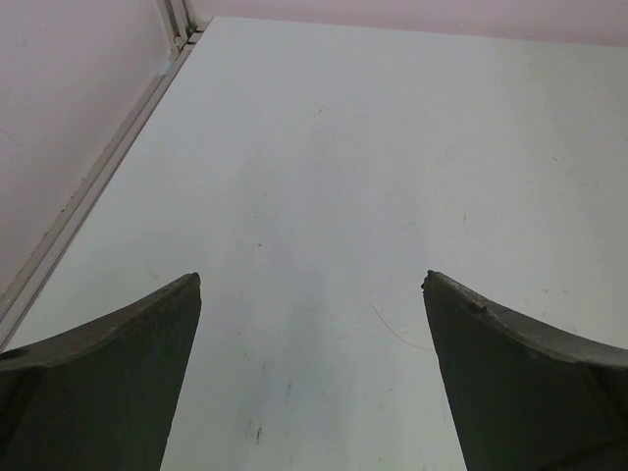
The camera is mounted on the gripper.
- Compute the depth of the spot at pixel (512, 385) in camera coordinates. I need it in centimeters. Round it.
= 8
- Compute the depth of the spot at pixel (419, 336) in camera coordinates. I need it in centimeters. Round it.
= 25
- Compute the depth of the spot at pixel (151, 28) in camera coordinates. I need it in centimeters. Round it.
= 45
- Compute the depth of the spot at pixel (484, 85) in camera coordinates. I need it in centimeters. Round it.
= 40
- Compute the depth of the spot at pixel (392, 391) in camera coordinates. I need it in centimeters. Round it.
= 23
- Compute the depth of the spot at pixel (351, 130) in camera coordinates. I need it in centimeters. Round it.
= 36
